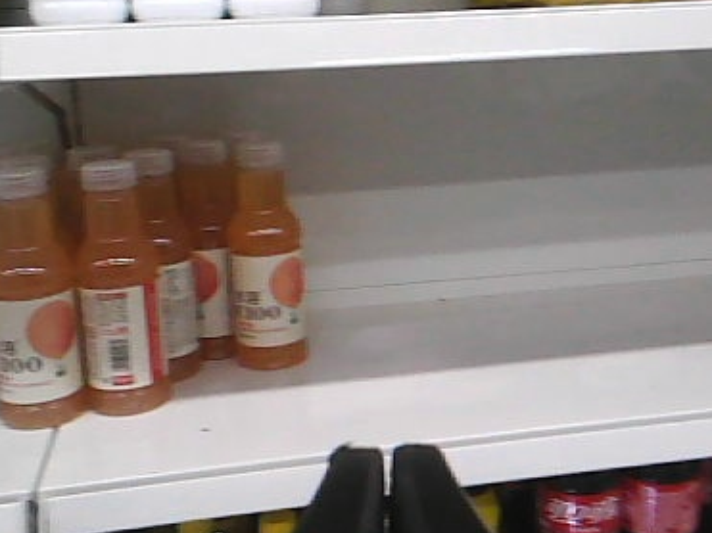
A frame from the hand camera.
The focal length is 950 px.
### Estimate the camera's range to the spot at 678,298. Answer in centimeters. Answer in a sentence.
The photo places the spot at 678,298 at a depth of 97.3 cm.

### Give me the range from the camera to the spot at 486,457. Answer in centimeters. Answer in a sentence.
Seen from the camera, the spot at 486,457 lies at a depth of 68.0 cm.

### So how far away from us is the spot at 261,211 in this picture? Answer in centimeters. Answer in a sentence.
The distance between the lens and the spot at 261,211 is 80.5 cm.

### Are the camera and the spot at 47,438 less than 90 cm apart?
Yes

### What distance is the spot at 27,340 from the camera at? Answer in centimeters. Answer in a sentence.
The spot at 27,340 lies at roughly 71.0 cm from the camera.

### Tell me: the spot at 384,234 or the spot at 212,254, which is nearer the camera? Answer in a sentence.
Looking at the spot at 384,234 and the spot at 212,254, what sits nearer the lens is the spot at 212,254.

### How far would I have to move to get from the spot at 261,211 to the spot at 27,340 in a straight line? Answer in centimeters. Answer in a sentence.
A string stretched from the spot at 261,211 to the spot at 27,340 would measure 21.3 cm.

